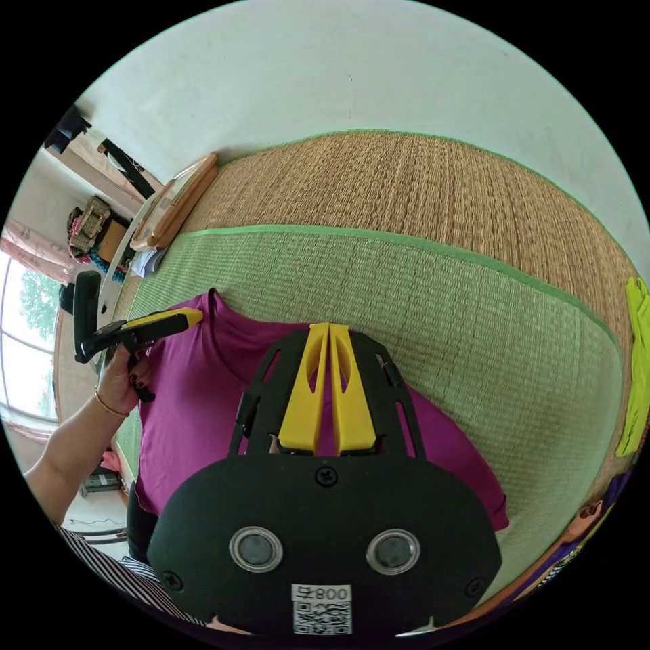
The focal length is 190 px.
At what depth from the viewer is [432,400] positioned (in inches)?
5.74

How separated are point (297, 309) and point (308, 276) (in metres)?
0.040

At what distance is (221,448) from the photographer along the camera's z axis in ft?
0.633

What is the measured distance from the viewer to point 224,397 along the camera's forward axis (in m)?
0.206

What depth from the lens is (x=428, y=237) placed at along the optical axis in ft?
0.574

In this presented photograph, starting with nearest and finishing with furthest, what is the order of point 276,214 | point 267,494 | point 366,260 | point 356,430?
point 267,494, point 356,430, point 366,260, point 276,214

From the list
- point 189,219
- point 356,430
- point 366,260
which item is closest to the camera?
point 356,430

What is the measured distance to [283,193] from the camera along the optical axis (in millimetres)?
259

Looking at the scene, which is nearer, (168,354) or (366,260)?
(366,260)

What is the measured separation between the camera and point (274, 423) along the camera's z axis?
6.3 cm

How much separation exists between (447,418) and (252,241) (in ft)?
1.055

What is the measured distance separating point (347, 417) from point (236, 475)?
0.043m

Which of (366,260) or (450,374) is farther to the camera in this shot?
(366,260)

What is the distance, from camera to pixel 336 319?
0.188 meters

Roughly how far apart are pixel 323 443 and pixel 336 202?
0.285 meters

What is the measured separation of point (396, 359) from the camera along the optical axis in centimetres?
16.3

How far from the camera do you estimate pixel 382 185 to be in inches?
8.05

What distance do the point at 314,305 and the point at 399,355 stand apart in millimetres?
99

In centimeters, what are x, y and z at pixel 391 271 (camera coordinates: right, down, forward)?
(6.5, -5.9, 18.0)

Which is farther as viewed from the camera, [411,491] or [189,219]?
[189,219]

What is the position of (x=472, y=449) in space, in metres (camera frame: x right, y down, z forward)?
(0.129, 0.106, 0.116)

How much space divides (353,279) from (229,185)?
410 mm

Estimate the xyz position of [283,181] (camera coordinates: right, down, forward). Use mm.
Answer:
(-77, -258, 268)
